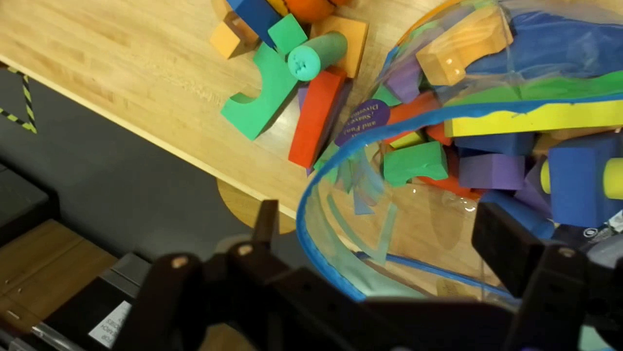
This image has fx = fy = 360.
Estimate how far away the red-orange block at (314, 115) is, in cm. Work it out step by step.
Actual span ≈ 14.9 cm
Opposite edges: (298, 164), (332, 66)
Span in the image = √((332 − 298)² + (164 − 66)²) = 104 px
Distance from the camera = focal length × actual span / span in the image = 360 × 14.9 / 104 = 51.6 cm
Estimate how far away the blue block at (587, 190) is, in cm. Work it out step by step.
Actual span ≈ 8.4 cm
Opposite edges: (584, 137), (590, 227)
Span in the image = √((590 − 584)² + (227 − 137)²) = 90 px
Distance from the camera = focal length × actual span / span in the image = 360 × 8.4 / 90 = 33.6 cm
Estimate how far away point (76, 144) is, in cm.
238.8
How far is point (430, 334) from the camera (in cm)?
8.3
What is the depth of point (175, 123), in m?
0.694
